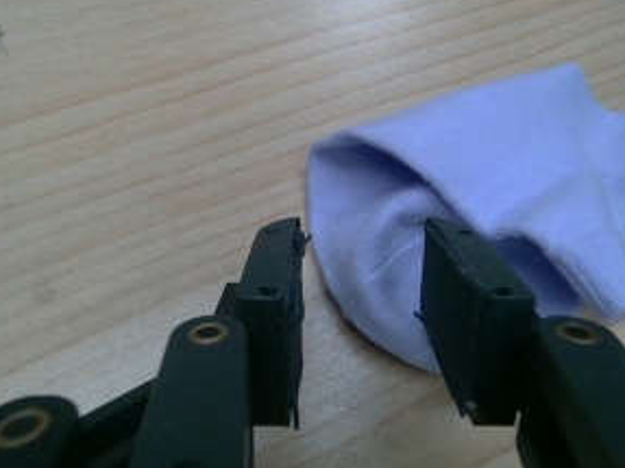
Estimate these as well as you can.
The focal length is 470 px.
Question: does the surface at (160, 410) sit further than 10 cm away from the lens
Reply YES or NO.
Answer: NO

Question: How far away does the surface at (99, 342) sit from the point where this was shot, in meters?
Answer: 0.116 m

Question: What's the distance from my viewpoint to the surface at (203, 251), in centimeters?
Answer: 12.8 cm

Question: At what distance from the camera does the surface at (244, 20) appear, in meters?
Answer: 0.172 m

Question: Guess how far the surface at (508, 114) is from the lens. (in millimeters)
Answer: 139 mm

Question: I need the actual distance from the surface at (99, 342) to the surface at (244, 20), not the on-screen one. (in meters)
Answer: 0.122 m

